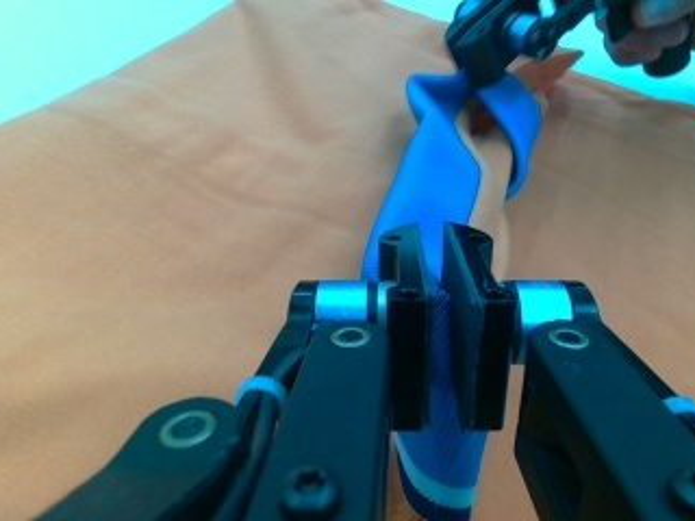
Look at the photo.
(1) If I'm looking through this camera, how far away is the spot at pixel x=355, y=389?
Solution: 6.2 centimetres.
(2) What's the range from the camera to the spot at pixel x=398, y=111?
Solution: 25.7 centimetres.
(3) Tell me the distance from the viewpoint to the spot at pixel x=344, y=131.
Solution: 23.9 centimetres.
